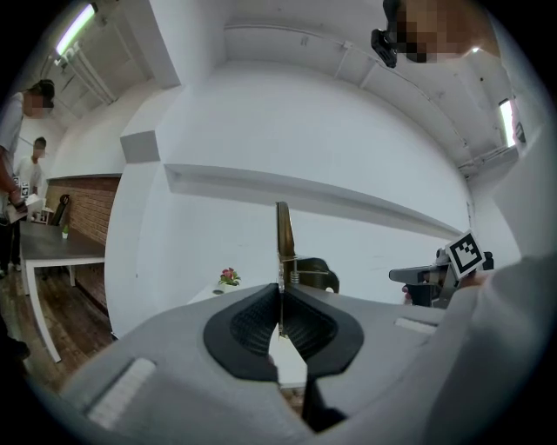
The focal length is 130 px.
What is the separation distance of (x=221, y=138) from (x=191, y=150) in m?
0.215

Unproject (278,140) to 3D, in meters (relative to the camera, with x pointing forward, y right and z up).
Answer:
(0.801, 0.001, 0.540)

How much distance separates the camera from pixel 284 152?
0.788 meters

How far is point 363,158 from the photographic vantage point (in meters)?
0.872

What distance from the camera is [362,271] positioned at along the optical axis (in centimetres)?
89.6

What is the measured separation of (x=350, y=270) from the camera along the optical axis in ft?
2.906

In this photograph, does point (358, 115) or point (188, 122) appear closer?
point (188, 122)

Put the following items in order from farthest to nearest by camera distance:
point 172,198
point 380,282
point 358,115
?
point 358,115 > point 380,282 > point 172,198

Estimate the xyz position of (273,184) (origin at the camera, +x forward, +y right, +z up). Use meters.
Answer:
(0.914, -0.036, 0.257)

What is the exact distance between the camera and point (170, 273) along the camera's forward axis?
0.727m

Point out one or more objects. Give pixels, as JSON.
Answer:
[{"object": "clip", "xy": [284, 239]}]

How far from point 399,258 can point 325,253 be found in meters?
0.814

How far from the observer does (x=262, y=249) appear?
83.4 centimetres

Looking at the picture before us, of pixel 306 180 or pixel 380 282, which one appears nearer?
pixel 306 180

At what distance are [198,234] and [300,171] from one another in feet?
2.558

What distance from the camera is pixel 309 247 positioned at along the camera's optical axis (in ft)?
2.870

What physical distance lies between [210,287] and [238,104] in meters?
1.350

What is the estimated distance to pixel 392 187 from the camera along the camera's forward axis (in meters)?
0.869
